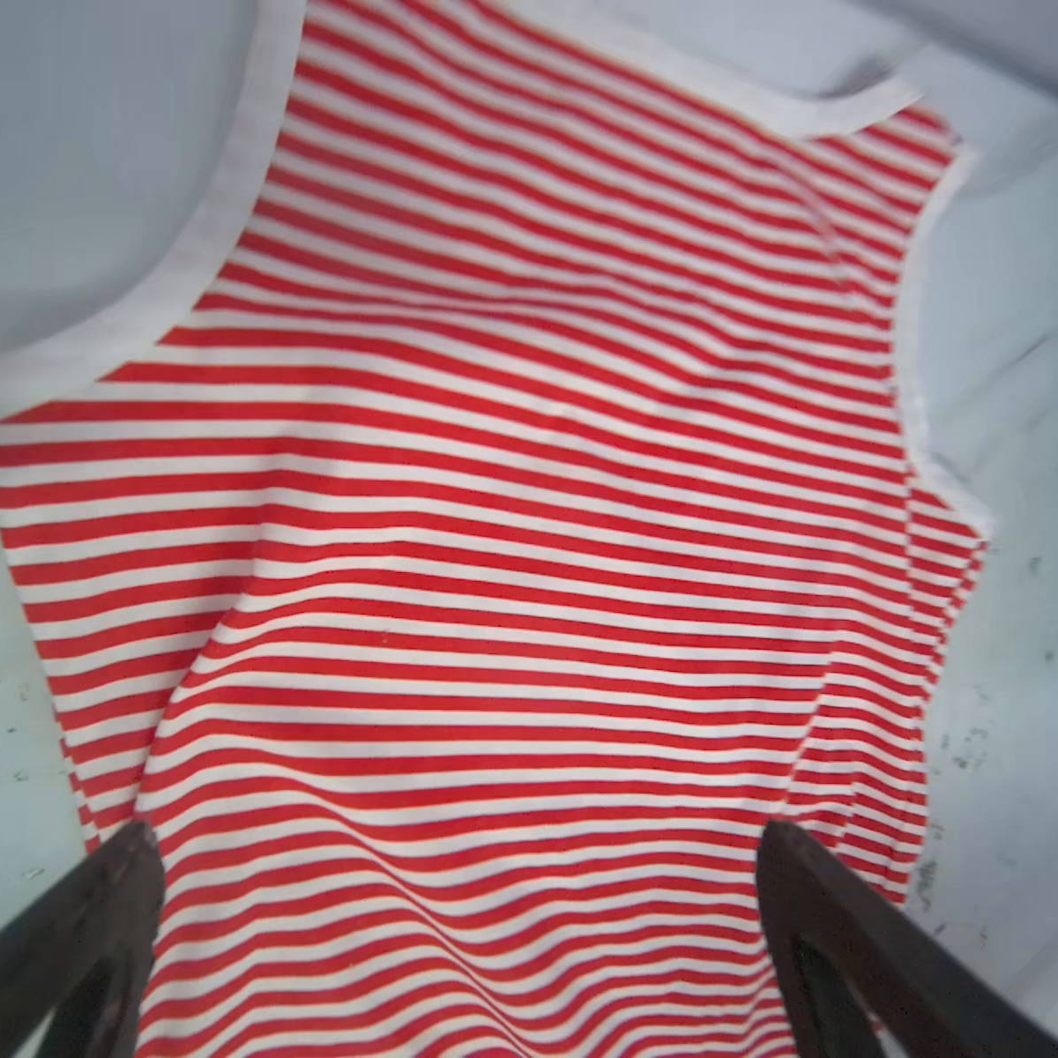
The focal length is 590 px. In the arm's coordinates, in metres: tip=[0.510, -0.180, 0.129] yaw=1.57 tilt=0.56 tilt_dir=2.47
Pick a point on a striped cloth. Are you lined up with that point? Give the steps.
Striped cloth: at (495, 560)
Going straight down, the gripper lands at: (356, 679)
Error right in the picture ≈ 0.048 m
Error up in the picture ≈ 0.034 m
Picture right, in the arm's axes = (cos(yaw), sin(yaw)) = (cos(1.57), sin(1.57)) = (0.001, 1.000)
Picture up, in the arm's axes = (-sin(yaw), cos(yaw)) = (-1.000, 0.001)
Move = error right · picture right + error up · picture up = 0.048 · (0.001, 1.000) + 0.034 · (-1.000, 0.001) = (-0.034, 0.048) m
Goal = tip + move = (0.510, -0.180) + (-0.034, 0.048) = (0.476, -0.132) m
Length of the move = √((-0.034)² + 0.048²) = 0.059 m
Lined up (within 0.02 m)? 0.059 ≥ 0.02, so no
